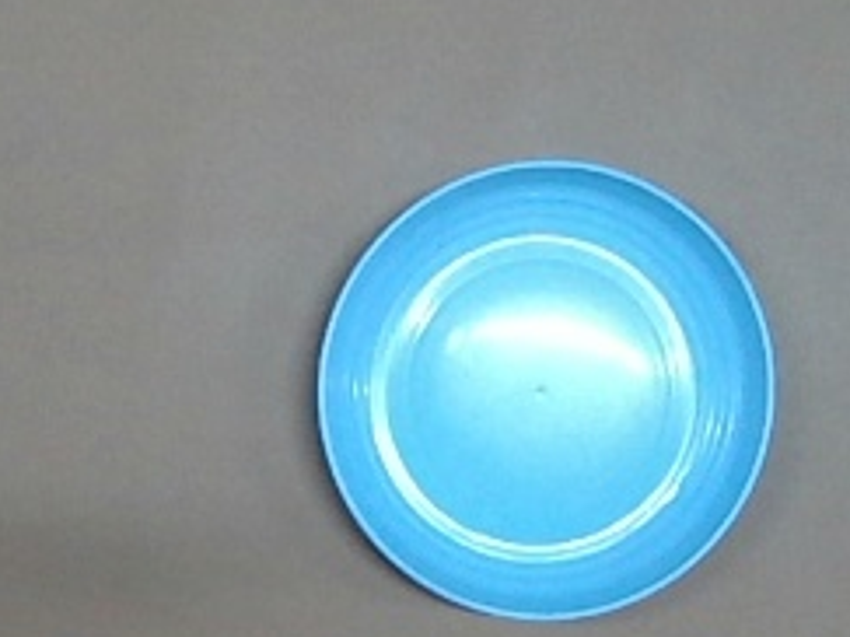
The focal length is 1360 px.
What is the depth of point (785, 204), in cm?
60.3
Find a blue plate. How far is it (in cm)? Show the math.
Location: (550, 376)
Edges: (547, 162), (547, 617)
Apparent size = 617 - 162 = 455 px
Physical size ~ 19.6 cm
Depth = focal length * physical size / apparent size = 1360 * 19.6 / 455 = 58.6 cm
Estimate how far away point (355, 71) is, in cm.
59.0
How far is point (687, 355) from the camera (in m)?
0.60
